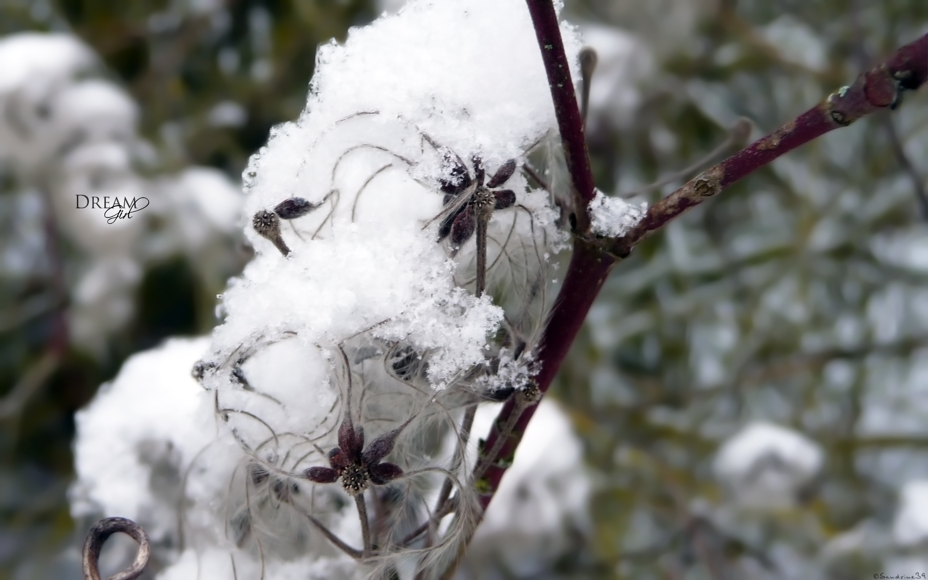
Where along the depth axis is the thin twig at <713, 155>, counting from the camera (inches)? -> Around 4.8 in
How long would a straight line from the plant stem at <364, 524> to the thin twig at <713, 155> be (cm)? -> Around 6.5 cm
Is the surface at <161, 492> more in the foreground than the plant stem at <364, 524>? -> No
